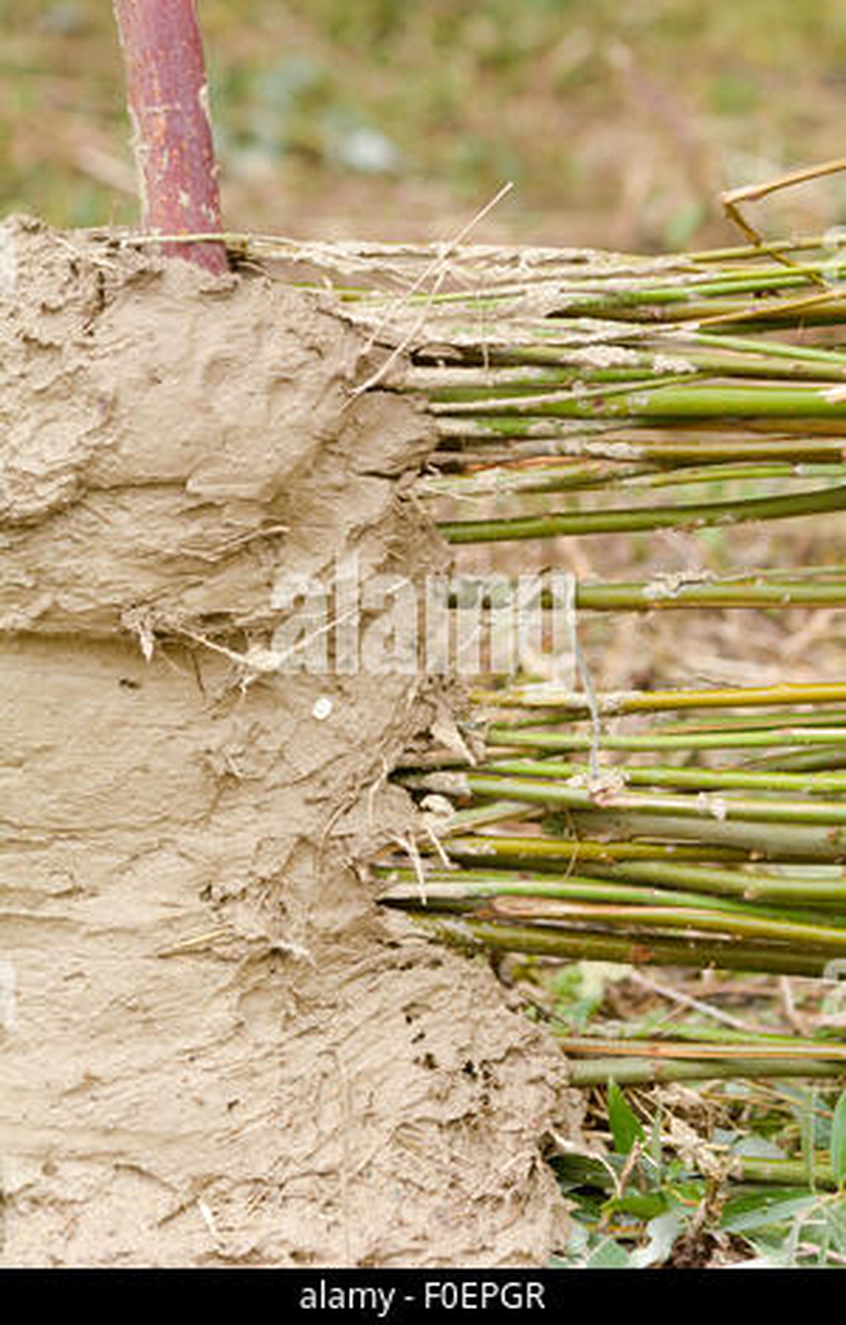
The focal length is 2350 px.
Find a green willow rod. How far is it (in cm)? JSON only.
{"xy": [576, 849], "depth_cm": 117.2}
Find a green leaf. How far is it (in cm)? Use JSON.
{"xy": [765, 1210], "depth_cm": 114.4}
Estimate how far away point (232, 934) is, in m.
1.139
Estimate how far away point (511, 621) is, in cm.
118.7
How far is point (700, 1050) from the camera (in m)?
1.197
